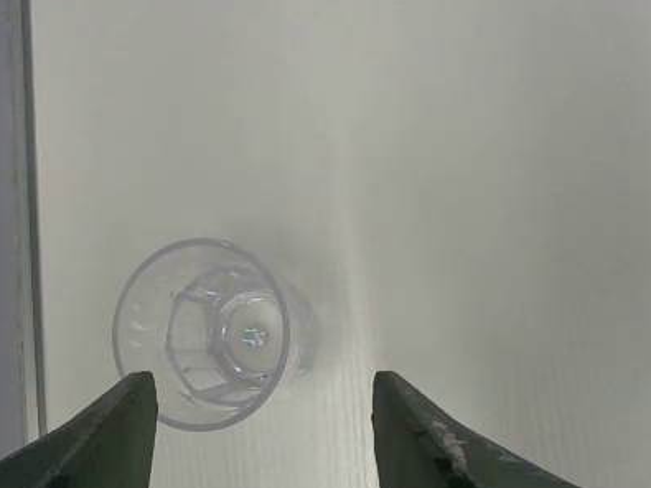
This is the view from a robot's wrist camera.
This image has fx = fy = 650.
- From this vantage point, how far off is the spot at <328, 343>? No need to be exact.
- 35 centimeters.
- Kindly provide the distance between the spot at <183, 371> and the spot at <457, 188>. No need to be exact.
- 17 centimeters.
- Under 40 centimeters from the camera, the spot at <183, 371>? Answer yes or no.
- Yes.
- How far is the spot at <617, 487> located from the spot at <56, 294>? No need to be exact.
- 33 centimeters.
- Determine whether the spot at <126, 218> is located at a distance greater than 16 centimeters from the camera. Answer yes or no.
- Yes.
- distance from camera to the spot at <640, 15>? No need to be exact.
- 34 centimeters.
